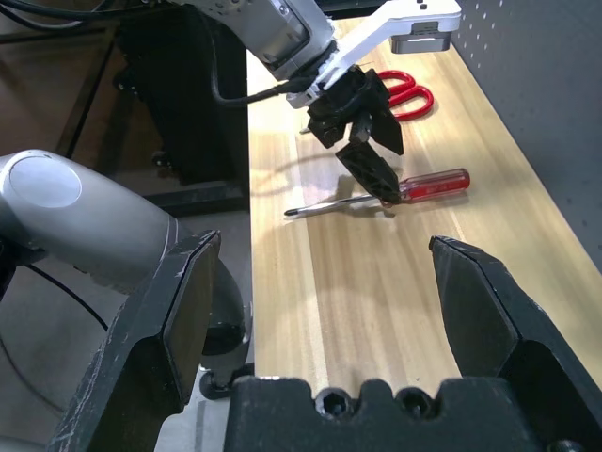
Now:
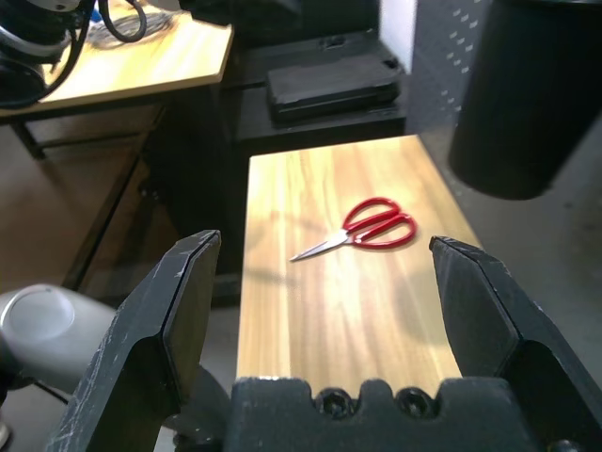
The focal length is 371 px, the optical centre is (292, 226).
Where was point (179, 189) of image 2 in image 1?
[161, 83]
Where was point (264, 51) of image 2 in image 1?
out of view
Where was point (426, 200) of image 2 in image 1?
[441, 74]
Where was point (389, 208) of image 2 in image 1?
[403, 82]
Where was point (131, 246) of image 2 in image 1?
[109, 153]
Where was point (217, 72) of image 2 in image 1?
out of view
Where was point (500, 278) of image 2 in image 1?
on the gripper
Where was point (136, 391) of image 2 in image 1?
on the gripper
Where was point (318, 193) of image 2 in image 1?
hidden
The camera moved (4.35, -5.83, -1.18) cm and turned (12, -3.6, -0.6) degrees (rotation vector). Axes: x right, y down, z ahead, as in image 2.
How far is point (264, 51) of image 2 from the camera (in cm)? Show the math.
Match in image 1: out of view, so can't triangulate
Depth ≈ 138.1 cm
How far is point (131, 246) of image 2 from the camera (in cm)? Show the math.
Match in image 1: (109, 153)
Lens distortion: small
Corrected for the turn = (109, 153) rotated by (-12, 3.6, 0.6) degrees = (141, 231)
Disparity in y = 231 - 246 = -15 px
Pixels from centre = 231 - 226 = 5 px
Depth = (focal length × move down - pixels from centre × move ahead) / disparity = (371 × (-5.83) - 5 × (-1.18)) / (-15) = (-2162.93 - (-5.9)) / (-15) = -2157.03 / (-15) = 143.8 cm
